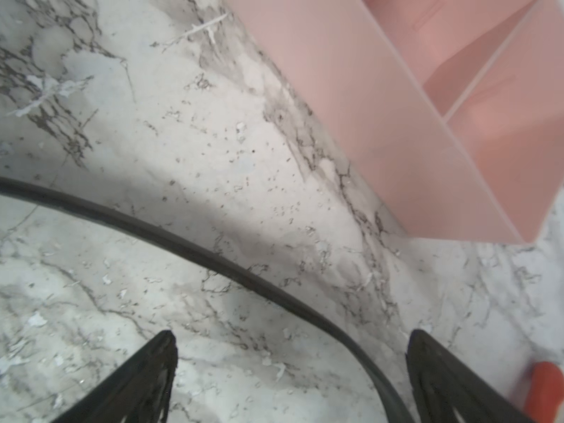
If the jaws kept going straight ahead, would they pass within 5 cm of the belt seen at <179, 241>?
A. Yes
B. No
B
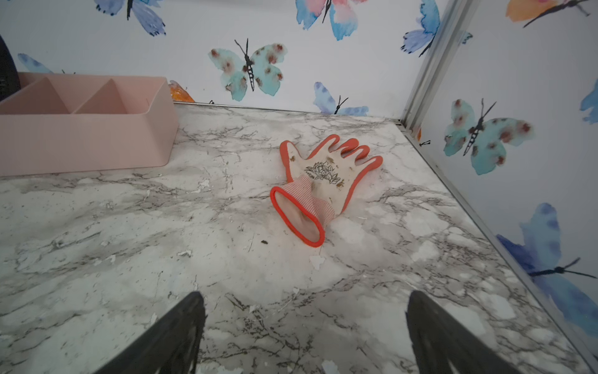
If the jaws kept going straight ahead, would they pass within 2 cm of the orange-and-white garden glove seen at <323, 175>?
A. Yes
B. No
B
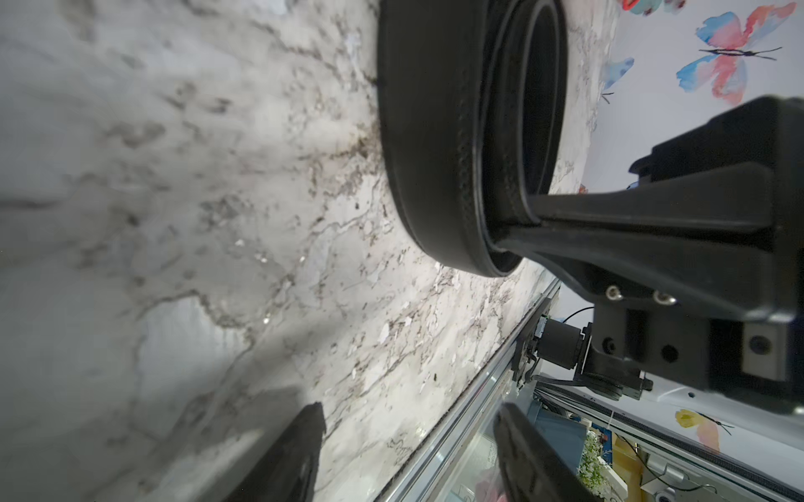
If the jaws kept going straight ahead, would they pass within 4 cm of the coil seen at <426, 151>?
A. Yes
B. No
B
